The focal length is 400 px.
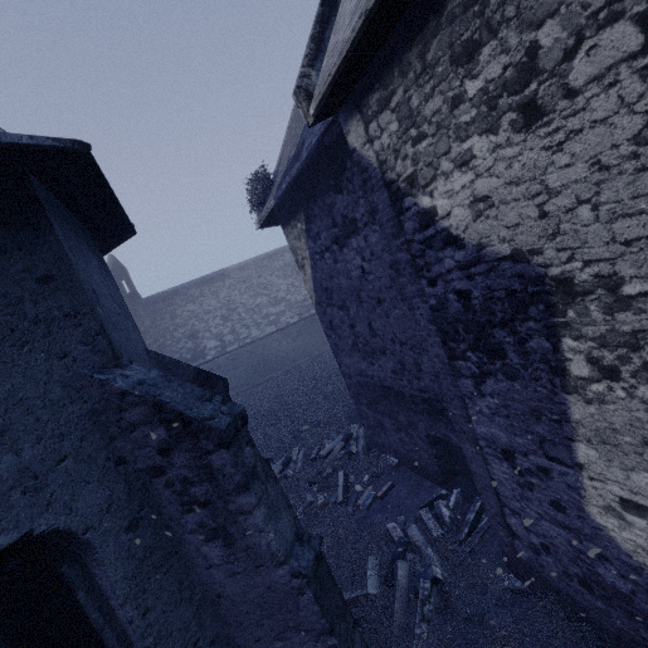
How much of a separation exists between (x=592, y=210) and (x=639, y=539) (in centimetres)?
283

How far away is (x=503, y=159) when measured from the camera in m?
3.15

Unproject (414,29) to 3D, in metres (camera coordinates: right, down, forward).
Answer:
(0.75, -2.42, 3.45)

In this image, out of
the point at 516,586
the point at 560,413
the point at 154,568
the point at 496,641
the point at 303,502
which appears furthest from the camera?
the point at 303,502

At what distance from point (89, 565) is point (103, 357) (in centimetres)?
206

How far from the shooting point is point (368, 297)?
783 cm

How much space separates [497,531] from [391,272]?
164 inches

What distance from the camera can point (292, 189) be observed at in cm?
910

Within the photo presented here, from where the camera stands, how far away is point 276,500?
470cm

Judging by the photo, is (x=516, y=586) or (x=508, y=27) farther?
(x=516, y=586)

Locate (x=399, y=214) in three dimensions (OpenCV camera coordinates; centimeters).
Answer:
(86, -124, 467)

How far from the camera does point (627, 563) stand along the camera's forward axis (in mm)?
3584

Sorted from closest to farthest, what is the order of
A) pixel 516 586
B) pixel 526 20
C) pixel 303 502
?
pixel 526 20 < pixel 516 586 < pixel 303 502

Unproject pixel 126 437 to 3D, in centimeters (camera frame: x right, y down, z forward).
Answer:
(-208, 120, 419)

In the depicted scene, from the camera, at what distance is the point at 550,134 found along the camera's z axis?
2.75 m

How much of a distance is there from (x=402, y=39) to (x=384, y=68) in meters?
0.36

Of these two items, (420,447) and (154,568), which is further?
(420,447)

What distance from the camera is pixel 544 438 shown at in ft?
12.9

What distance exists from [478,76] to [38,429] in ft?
15.6

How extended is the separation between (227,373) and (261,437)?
13.5m

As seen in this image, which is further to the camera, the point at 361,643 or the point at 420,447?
the point at 420,447

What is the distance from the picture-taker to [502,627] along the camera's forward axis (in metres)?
4.73

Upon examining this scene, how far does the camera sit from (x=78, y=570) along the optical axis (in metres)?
3.76
